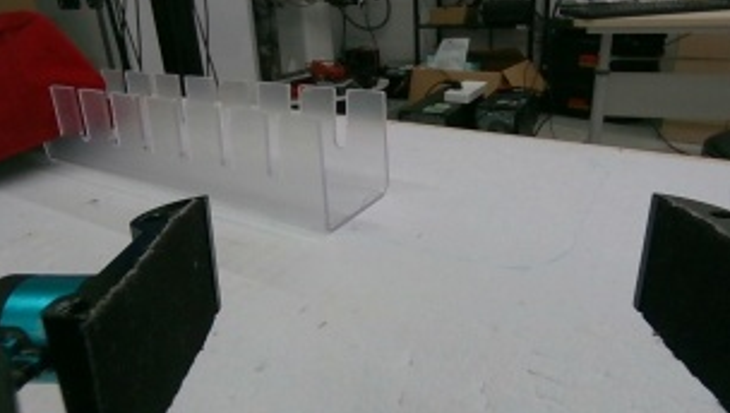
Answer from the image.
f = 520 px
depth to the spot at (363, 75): 130 inches
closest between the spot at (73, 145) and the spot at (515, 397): The spot at (515, 397)
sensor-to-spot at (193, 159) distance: 13 inches
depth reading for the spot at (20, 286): 3 inches
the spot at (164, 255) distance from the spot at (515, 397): 5 inches
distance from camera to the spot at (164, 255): 3 inches
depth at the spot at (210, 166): 13 inches
